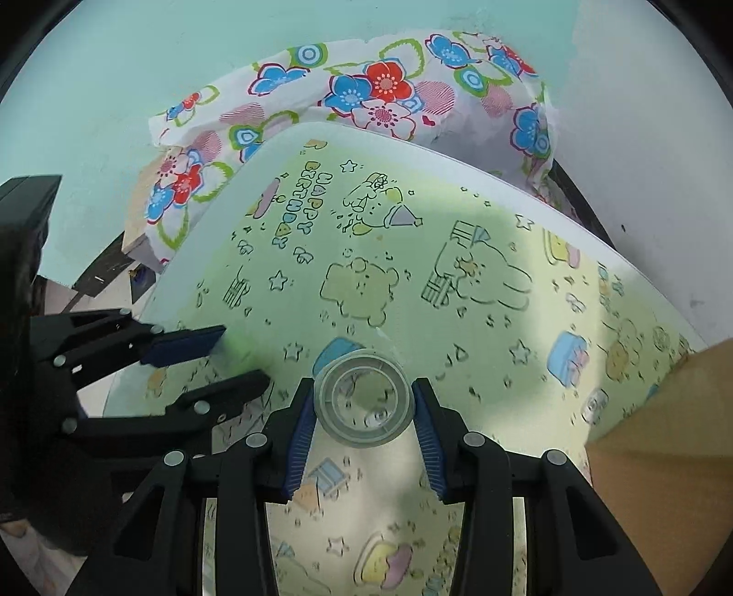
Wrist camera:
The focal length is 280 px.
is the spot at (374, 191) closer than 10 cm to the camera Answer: Nope.
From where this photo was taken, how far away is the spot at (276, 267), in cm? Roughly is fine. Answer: 17
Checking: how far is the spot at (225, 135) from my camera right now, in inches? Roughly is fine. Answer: 10
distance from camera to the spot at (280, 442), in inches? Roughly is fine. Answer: 3
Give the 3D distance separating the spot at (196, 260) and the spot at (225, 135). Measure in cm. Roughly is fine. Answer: 18
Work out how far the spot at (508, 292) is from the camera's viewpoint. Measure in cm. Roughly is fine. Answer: 15
